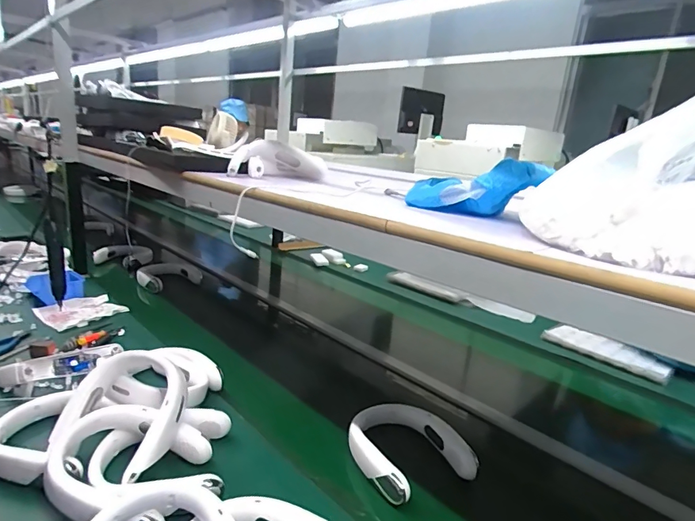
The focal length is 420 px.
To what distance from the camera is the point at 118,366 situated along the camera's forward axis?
707mm

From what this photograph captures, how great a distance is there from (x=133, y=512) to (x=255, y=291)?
1.179 meters

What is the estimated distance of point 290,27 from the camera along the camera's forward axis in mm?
1754

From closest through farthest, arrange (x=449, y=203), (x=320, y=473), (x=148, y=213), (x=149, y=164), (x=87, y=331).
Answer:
(x=449, y=203) → (x=320, y=473) → (x=149, y=164) → (x=87, y=331) → (x=148, y=213)

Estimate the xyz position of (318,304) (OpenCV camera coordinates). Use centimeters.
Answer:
(-15.1, 22.1, 213.5)

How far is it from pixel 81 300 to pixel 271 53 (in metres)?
1.462

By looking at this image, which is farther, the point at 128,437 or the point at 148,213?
the point at 148,213

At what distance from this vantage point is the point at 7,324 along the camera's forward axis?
952 mm

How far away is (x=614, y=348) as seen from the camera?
4.581 ft

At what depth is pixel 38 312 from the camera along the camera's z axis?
1017 mm

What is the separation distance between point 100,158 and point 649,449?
2.061 metres

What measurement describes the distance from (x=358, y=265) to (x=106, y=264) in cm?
104.0

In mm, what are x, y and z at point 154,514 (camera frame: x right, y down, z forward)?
(-256, 336, 551)

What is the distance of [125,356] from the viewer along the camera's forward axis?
27.83 inches

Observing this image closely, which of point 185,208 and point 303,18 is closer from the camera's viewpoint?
point 303,18

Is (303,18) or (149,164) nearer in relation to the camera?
(149,164)

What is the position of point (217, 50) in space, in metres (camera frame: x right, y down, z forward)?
(-0.602, -0.963, 1.922)

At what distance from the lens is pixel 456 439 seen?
82.4 cm

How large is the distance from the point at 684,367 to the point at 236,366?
4.224 feet

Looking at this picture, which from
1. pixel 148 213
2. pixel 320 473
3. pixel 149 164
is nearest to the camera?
pixel 320 473

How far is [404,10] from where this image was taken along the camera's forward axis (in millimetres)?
1723

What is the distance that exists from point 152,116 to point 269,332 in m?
1.436

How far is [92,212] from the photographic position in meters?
2.157
